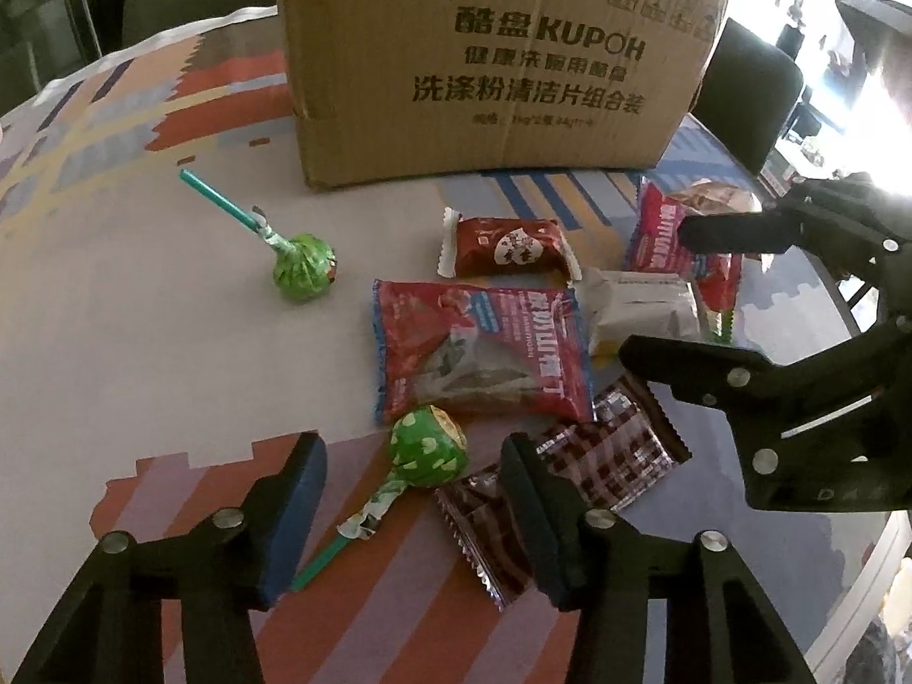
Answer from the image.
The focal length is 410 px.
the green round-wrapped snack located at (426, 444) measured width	2 cm
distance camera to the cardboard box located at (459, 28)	13 cm
